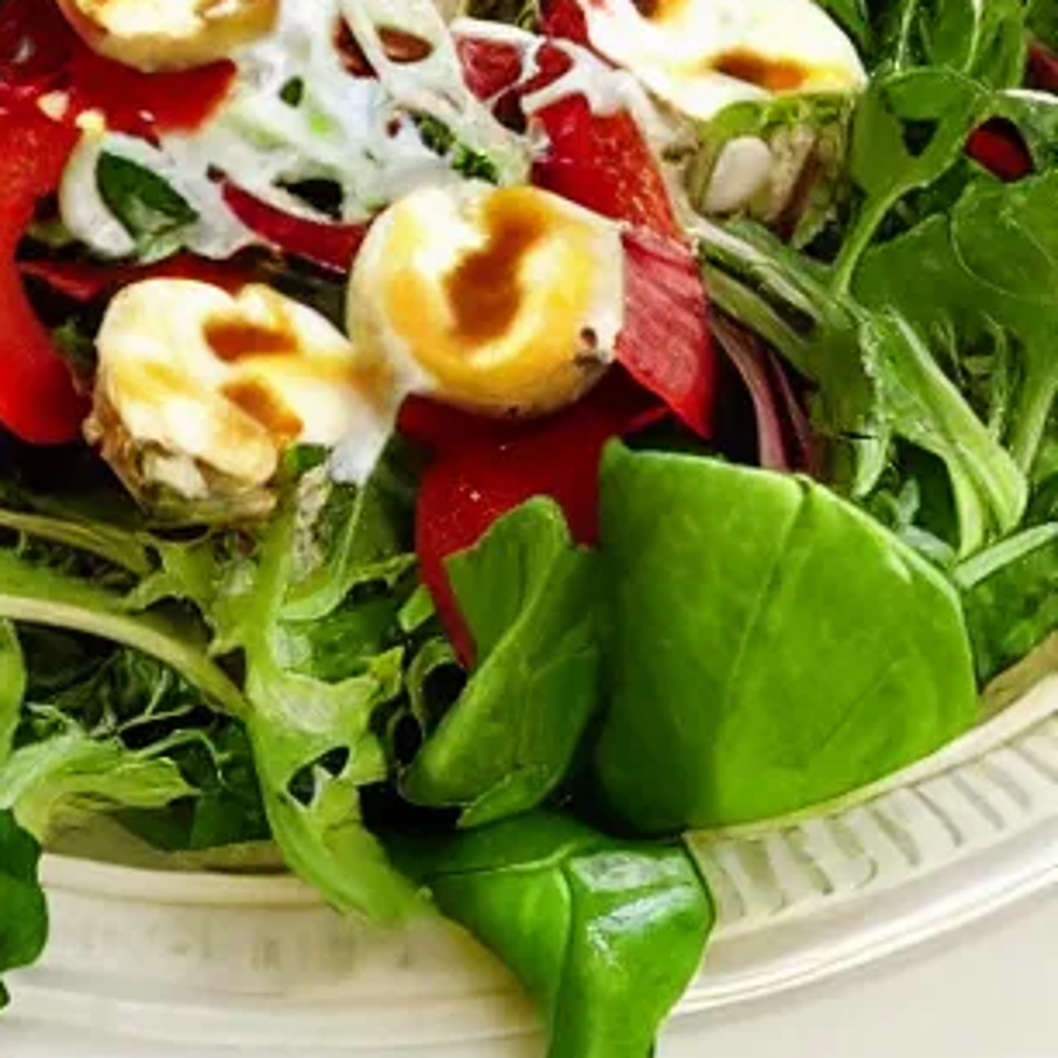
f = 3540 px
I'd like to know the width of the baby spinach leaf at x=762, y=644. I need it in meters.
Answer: Around 0.050 metres across.
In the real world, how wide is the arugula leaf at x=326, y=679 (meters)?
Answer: roughly 0.021 metres
